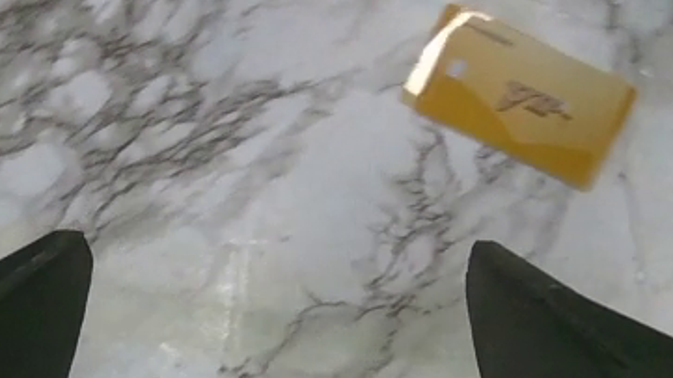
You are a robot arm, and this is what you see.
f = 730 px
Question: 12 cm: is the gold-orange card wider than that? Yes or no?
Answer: No

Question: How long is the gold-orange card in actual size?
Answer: 9.6 cm

